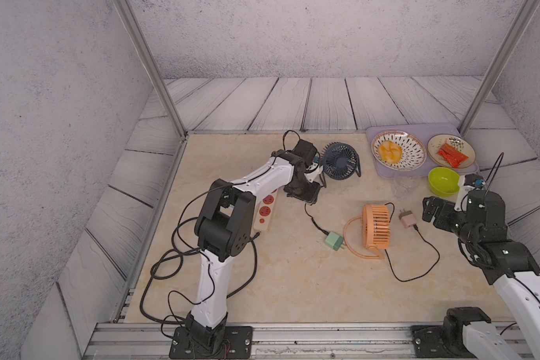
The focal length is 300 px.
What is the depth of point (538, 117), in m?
0.87
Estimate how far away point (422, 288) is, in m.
0.84
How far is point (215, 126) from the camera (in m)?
1.26
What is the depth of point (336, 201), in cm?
102.3
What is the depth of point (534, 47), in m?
0.88
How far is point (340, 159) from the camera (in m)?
1.02
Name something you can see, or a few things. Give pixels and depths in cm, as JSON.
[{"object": "patterned bowl with yellow food", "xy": [398, 150], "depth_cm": 112.2}, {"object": "purple tray mat", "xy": [427, 132], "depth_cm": 122.0}, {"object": "clear plastic cup", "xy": [405, 183], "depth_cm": 103.8}, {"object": "plate with red food", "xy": [447, 150], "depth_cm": 113.1}]
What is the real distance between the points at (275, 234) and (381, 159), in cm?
47.2
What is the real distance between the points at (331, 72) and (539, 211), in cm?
77.8
